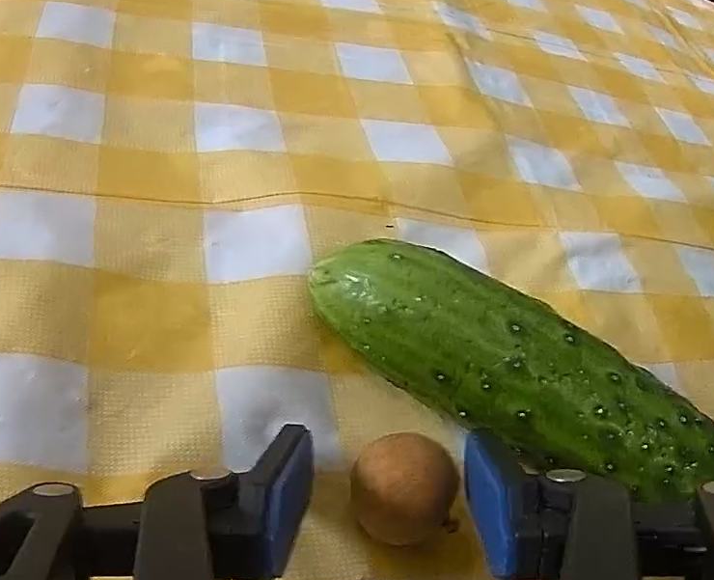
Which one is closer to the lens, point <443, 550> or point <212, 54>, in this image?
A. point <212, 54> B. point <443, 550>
B
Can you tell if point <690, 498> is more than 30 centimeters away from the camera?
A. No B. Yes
A
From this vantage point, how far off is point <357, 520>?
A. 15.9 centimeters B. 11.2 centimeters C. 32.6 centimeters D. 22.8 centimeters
A
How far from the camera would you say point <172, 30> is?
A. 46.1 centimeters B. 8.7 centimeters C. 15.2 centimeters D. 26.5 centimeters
D
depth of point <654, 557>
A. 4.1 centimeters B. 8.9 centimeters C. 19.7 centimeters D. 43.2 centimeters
B
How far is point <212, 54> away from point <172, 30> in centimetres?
2.2 centimeters
